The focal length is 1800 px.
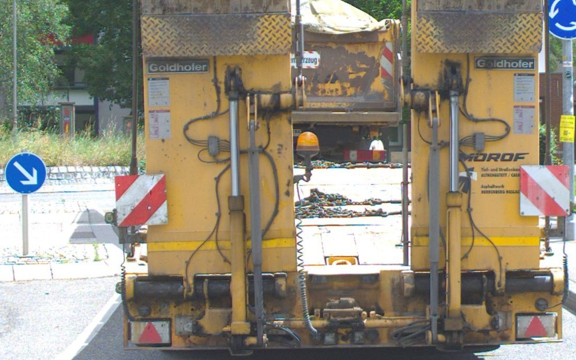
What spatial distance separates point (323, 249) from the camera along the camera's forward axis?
1076 centimetres

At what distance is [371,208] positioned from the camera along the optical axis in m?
14.0

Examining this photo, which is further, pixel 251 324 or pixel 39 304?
pixel 39 304

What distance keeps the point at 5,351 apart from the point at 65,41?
60.9 m

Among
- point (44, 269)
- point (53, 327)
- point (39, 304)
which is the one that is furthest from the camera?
point (44, 269)

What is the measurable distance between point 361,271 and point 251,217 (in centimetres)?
89

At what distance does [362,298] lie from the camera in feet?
33.5

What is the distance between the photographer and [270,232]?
32.3 ft

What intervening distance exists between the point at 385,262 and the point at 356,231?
1092 millimetres

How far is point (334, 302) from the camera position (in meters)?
10.3

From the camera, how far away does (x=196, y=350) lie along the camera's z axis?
10.1 meters

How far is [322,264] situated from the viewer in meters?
10.3

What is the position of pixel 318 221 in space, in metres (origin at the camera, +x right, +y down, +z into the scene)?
(0.21, 0.28, 12.31)

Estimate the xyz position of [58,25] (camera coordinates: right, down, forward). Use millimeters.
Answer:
(-9227, -6176, 72612)

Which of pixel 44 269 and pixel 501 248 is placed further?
pixel 44 269

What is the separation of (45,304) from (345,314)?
589 cm

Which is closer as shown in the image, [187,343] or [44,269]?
[187,343]

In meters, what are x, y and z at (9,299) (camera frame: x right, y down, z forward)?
(-2.46, 1.05, 15.98)

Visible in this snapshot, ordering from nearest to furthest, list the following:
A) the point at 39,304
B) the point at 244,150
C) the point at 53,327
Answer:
the point at 244,150, the point at 53,327, the point at 39,304

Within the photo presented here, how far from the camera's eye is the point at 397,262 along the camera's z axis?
1054cm

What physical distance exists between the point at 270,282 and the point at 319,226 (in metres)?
2.23

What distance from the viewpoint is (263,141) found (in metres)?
9.84

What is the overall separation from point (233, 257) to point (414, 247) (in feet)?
4.53
